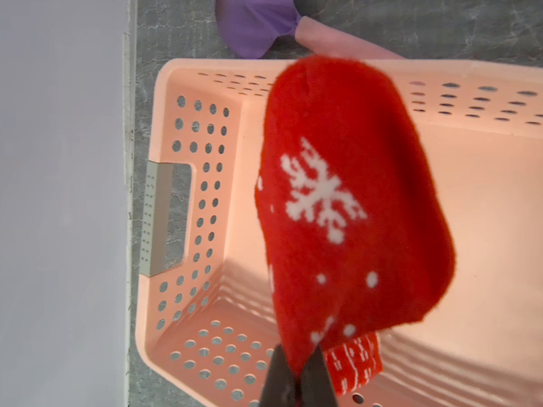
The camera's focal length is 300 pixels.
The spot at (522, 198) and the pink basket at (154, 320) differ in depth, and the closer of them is the spot at (522, 198).
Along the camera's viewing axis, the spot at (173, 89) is 205 mm out.
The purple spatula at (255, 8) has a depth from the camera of 230 mm.
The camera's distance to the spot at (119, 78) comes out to 393 mm.
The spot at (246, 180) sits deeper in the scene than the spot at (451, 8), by 87 mm.
